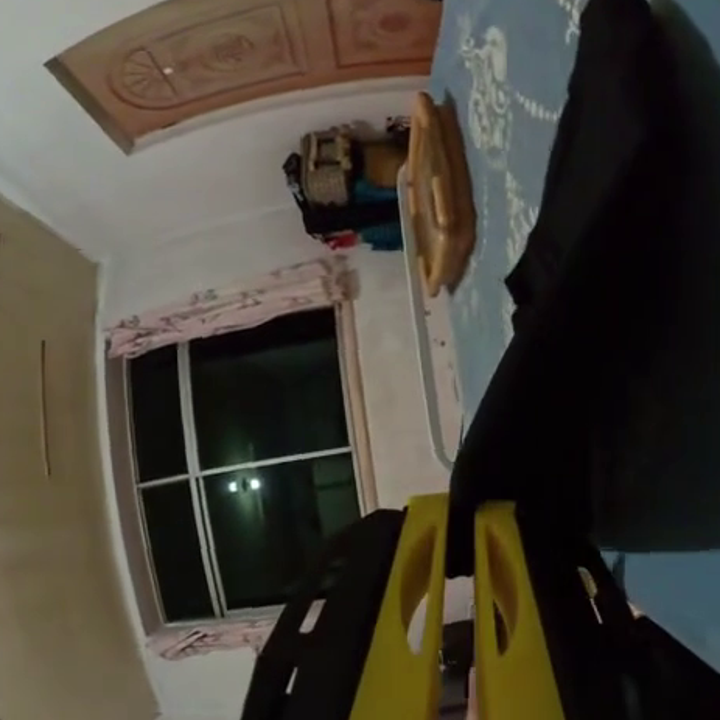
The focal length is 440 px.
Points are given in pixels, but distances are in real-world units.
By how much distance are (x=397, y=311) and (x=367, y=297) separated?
10.07 inches

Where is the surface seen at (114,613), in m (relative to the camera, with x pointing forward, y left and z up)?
(3.067, 2.236, -1.911)

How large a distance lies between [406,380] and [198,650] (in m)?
2.792

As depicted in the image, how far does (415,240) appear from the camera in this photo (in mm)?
1186

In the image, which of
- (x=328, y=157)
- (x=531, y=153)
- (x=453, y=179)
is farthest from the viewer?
(x=328, y=157)

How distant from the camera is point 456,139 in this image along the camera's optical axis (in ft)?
2.655

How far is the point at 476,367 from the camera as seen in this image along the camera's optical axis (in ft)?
2.974

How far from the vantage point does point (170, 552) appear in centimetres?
355.5

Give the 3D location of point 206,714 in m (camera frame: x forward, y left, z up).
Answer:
(2.831, 1.524, -2.824)

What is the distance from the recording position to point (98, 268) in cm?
384.3

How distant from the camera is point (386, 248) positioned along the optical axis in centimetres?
345.3

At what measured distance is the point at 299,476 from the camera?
11.576ft

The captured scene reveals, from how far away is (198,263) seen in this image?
3.692 m

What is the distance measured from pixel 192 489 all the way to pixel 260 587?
103.8 centimetres

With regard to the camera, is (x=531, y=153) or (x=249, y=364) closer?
(x=531, y=153)

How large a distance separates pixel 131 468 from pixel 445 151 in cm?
388.0

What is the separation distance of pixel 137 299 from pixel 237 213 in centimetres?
110.1

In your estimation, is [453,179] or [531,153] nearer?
[531,153]

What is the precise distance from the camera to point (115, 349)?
12.102ft

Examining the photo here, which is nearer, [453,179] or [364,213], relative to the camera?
[453,179]

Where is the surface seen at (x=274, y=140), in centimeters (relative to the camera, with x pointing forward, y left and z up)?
(297.4, 62.5, 153.3)

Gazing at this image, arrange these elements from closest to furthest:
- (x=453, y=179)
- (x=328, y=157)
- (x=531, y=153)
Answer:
(x=531, y=153), (x=453, y=179), (x=328, y=157)

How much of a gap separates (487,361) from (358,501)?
9.282 feet
